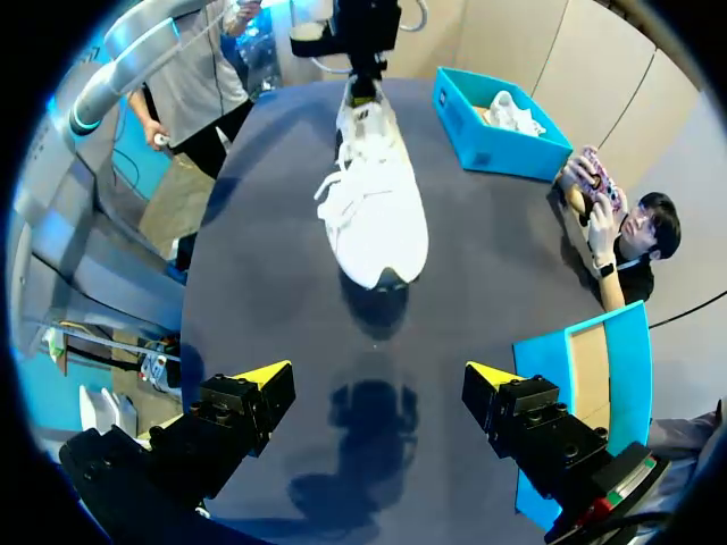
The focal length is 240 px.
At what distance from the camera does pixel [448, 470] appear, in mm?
294 mm
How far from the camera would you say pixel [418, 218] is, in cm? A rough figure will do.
22 cm
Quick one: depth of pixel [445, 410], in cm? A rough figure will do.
33 cm
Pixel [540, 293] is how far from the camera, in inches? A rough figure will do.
16 in
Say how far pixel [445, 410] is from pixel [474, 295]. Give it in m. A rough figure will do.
0.20 m
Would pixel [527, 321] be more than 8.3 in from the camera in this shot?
Yes
